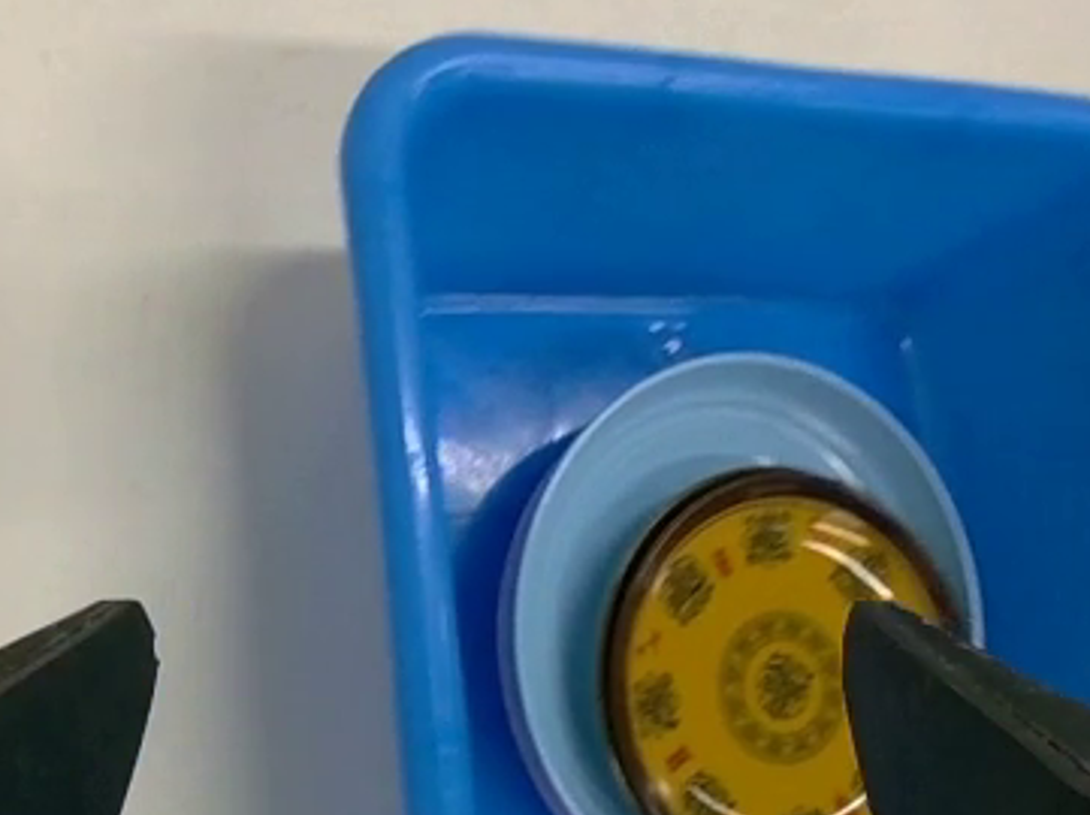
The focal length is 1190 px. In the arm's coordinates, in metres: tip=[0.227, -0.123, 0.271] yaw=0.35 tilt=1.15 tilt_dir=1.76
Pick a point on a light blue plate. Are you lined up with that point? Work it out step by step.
Light blue plate: at (729, 412)
Going straight down, the gripper lands at: (272, 717)
Gap right in the image ≈ 0.154 m
Gap up in the image ≈ 0.111 m
Image right, in the arm's axes = (cos(yaw), sin(yaw)) = (cos(0.35), sin(0.35)) = (0.939, 0.343)
Image up, in the arm's axes = (-sin(yaw), cos(yaw)) = (-0.343, 0.939)
Move = gap right × image right + gap up × image up = 0.154 × (0.939, 0.343) + 0.111 × (-0.343, 0.939) = (0.107, 0.157) m
Target = tip + move = (0.227, -0.123) + (0.107, 0.157) = (0.334, 0.034) m
Distance to move = √(0.107² + 0.157²) = 0.190 m
Lined up (within 0.02 m)? 0.190 ≥ 0.02, so no
